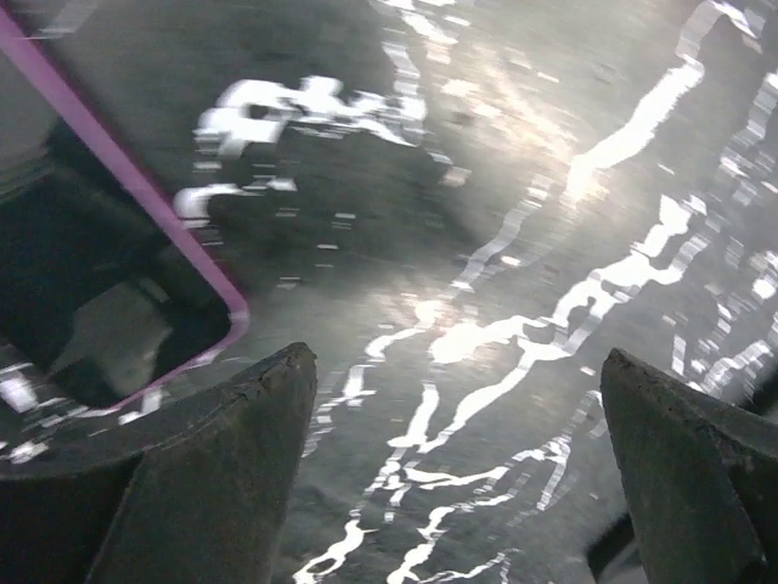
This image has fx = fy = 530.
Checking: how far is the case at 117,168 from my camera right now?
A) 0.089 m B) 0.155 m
B
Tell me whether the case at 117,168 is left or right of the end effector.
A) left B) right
A
